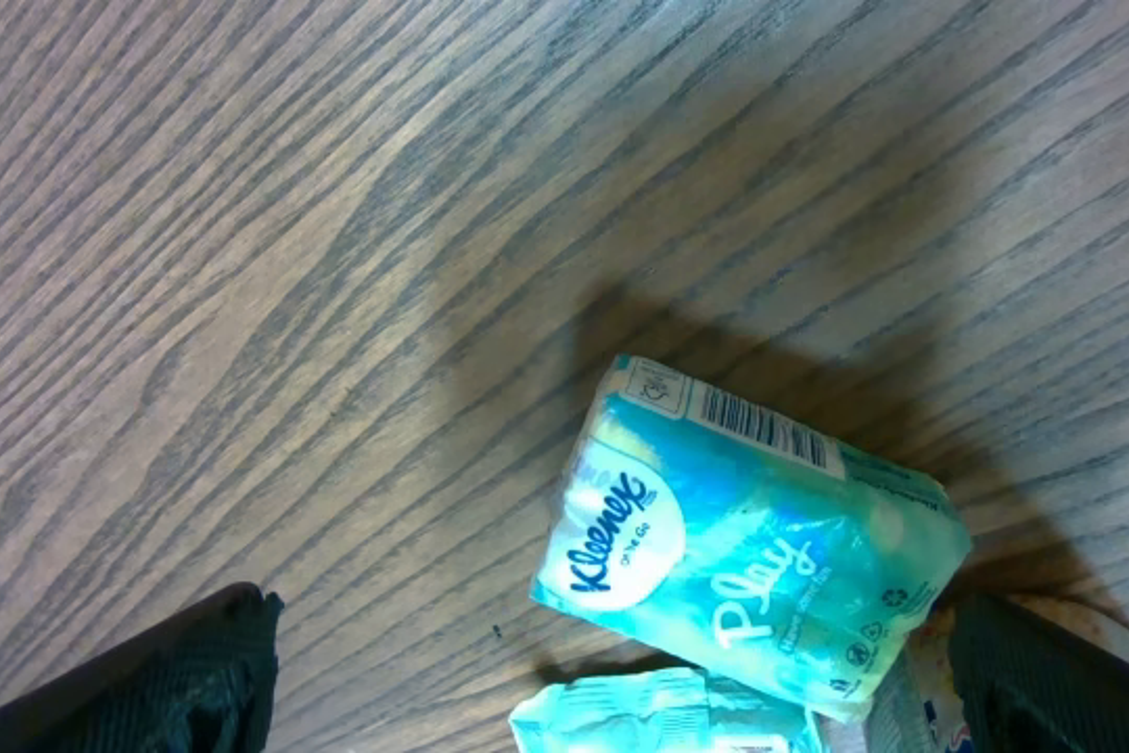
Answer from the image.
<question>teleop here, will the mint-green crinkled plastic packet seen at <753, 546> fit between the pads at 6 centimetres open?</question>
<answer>Nope</answer>
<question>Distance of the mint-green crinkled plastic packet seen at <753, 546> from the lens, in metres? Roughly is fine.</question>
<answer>0.13</answer>
